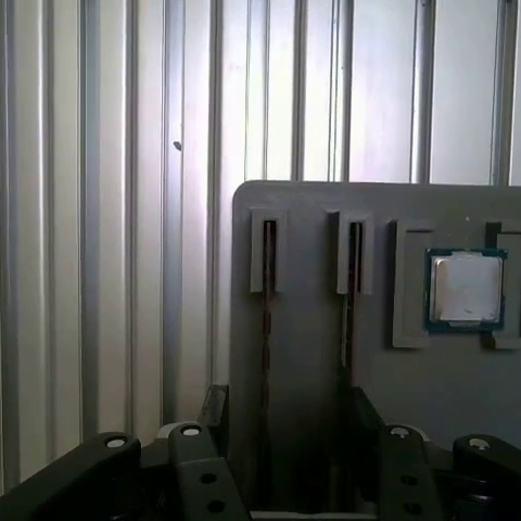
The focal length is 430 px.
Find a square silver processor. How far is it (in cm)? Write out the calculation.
Position in the image: (467, 277)
Edges: (465, 325), (467, 252)
Span in pixels = sqrt((467 - 465)^2 + (325 - 252)^2) = 73 px
True span: about 3.3 cm
Depth = focal length * true span / span in pixels = 430 * 3.3 / 73 = 19.4 cm
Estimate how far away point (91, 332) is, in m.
0.208
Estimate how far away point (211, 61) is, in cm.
20.2
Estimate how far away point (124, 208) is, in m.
0.205
